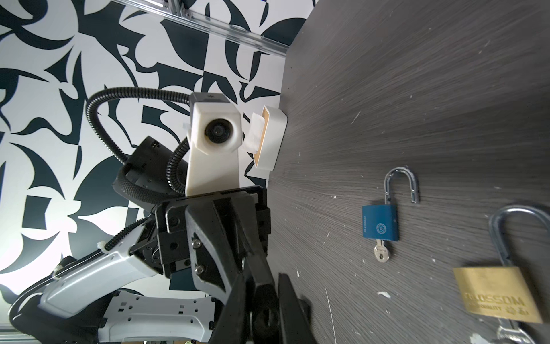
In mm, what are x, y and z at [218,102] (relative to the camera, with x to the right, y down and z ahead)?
(-33, -51, 145)

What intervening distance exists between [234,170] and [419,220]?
177 mm

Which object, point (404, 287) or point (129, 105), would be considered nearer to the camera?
point (404, 287)

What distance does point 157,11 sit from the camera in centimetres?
65.4

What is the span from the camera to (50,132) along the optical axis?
596 mm

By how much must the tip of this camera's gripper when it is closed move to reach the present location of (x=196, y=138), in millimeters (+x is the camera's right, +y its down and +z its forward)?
(-47, -75, 46)

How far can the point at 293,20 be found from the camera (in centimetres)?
62.6

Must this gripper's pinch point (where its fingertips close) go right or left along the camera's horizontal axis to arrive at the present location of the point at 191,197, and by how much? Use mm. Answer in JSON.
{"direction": "left", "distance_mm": 63}

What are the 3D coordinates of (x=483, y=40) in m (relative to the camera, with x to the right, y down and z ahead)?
(0.175, -0.099, 0.153)

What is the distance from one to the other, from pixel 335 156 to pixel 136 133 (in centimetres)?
65.1

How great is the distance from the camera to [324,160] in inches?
13.87

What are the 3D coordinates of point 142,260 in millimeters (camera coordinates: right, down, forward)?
(-161, 108, 260)

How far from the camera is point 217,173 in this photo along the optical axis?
170mm

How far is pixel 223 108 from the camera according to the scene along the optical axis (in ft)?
0.460

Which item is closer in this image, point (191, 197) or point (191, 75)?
point (191, 197)

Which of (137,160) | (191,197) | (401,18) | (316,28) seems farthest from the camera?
(316,28)

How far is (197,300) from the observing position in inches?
15.98

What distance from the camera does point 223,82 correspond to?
28.58 inches

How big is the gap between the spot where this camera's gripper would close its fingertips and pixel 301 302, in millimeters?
304

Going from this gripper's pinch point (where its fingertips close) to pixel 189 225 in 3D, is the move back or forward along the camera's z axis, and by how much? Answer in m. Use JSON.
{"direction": "forward", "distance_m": 0.048}

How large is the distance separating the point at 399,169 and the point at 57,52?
3.091 feet

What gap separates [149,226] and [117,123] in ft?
1.785

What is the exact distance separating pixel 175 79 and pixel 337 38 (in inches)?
21.89

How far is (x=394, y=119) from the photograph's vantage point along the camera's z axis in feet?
0.727

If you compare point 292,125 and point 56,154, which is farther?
point 56,154

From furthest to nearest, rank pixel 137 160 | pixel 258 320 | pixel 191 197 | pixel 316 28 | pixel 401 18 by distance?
1. pixel 316 28
2. pixel 401 18
3. pixel 137 160
4. pixel 191 197
5. pixel 258 320

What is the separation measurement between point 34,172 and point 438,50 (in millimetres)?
961
